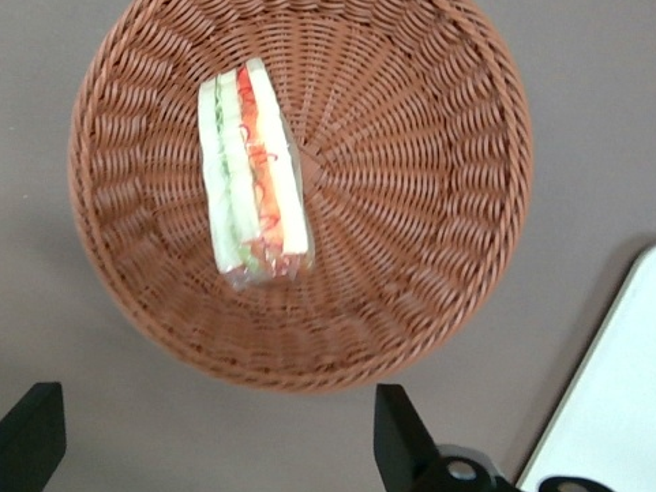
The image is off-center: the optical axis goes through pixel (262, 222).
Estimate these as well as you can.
Position of the sandwich w.r.t. the fingertips, camera axes x right, y down, z forward, in cm.
(0.9, -7.8, 12.3)

